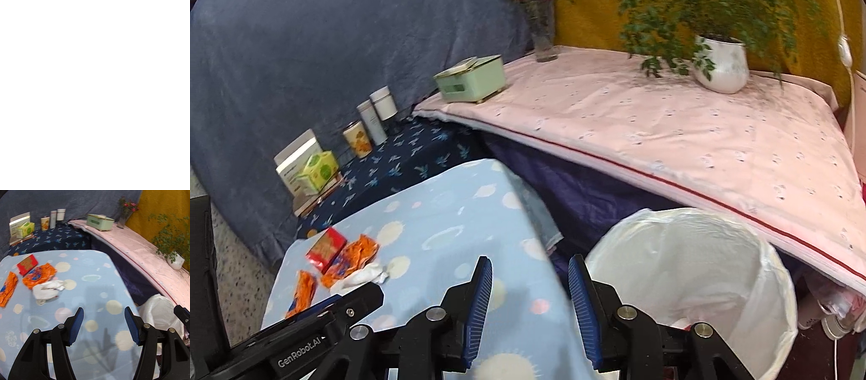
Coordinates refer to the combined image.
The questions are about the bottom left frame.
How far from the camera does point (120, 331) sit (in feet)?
0.71

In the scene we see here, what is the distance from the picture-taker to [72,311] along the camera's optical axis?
0.23 metres

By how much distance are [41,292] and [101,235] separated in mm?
509

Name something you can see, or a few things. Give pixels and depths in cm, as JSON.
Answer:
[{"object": "dark floral cloth", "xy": [56, 239], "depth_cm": 54.1}, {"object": "crumpled white tissue", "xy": [47, 289], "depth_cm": 23.4}, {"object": "red box", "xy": [27, 264], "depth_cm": 26.9}, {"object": "white-lined bin", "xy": [160, 311], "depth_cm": 35.4}, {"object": "light-blue spotted tablecloth", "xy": [91, 271], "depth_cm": 34.6}]

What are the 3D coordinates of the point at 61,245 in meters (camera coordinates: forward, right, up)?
(0.591, -0.256, 0.294)

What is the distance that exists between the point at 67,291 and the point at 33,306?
119 millimetres

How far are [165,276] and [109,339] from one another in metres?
0.48

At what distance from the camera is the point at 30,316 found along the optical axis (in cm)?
19.2

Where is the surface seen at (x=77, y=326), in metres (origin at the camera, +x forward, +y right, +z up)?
(0.093, -0.020, -0.047)

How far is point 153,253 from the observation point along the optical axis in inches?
22.83

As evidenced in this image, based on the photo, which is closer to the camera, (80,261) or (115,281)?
(115,281)

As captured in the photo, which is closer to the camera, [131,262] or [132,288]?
[131,262]

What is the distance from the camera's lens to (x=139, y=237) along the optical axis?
2.712ft

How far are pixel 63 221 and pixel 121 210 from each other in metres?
0.71

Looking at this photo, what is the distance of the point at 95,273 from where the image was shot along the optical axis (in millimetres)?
346

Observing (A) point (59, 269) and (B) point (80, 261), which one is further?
(B) point (80, 261)

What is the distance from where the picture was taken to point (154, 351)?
0.04 m

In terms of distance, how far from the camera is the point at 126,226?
0.99 metres
